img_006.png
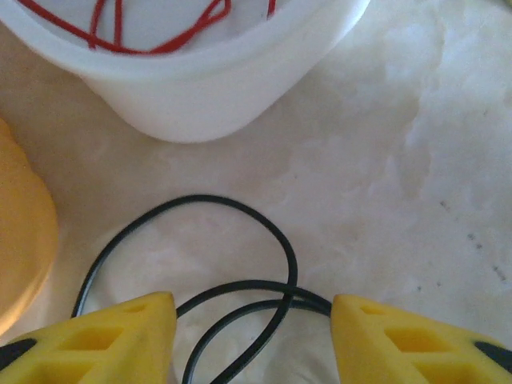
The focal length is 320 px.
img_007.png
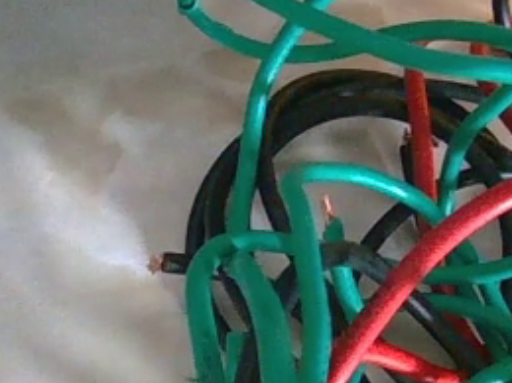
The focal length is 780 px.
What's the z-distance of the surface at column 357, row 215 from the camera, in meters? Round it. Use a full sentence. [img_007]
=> The camera depth at the surface at column 357, row 215 is 0.14 meters.
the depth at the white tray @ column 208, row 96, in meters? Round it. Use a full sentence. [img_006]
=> The distance from the camera to the white tray @ column 208, row 96 is 0.10 meters.
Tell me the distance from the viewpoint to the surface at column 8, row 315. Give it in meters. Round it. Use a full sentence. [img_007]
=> In camera coordinates, the surface at column 8, row 315 has a depth of 0.12 meters.
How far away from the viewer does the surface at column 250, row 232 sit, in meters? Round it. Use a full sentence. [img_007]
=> The surface at column 250, row 232 has a depth from the camera of 0.11 meters.
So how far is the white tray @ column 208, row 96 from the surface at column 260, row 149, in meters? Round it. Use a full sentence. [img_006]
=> Between the white tray @ column 208, row 96 and the surface at column 260, row 149, the distance is 0.05 meters.
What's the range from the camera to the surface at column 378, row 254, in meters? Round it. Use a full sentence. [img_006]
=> Along the camera's viewing axis, the surface at column 378, row 254 is 0.13 meters out.
